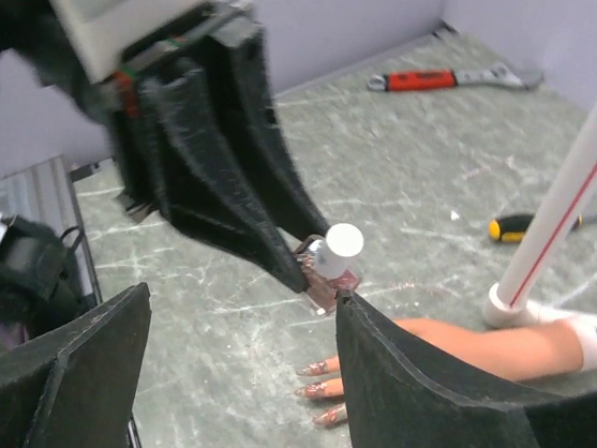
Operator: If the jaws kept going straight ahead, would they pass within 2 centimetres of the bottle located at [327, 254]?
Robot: no
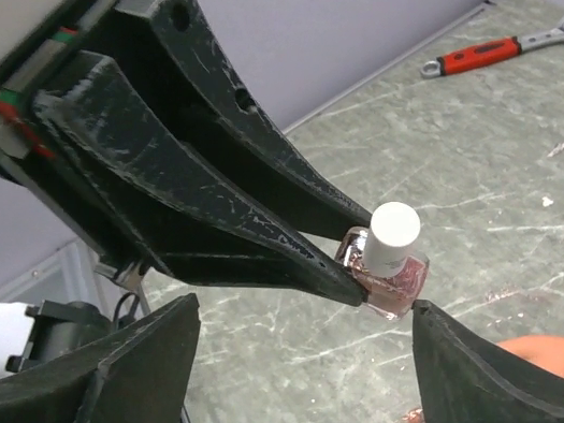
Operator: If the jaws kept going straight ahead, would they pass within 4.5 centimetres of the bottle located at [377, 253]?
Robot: yes
